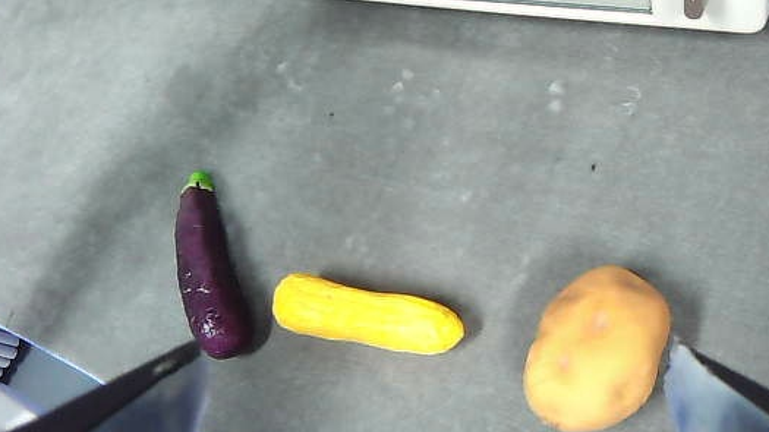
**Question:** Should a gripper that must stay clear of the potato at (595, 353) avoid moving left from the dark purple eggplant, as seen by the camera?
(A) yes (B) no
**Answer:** (B) no

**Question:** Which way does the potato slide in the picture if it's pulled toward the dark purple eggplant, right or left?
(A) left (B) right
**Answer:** (A) left

